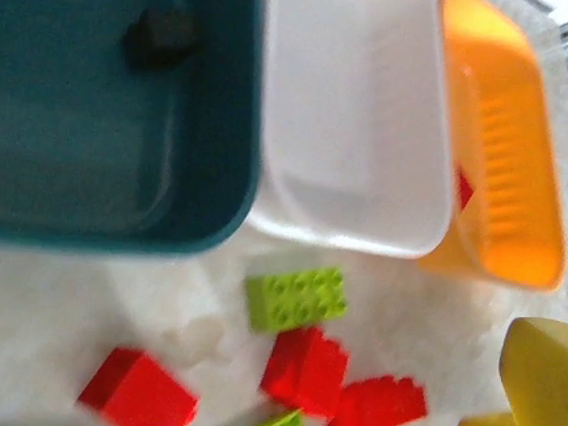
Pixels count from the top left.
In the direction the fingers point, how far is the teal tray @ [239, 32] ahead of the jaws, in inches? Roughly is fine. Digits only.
8

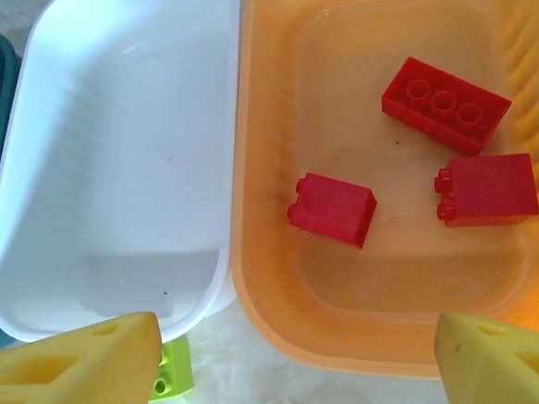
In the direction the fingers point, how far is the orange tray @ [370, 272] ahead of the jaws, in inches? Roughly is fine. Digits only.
4

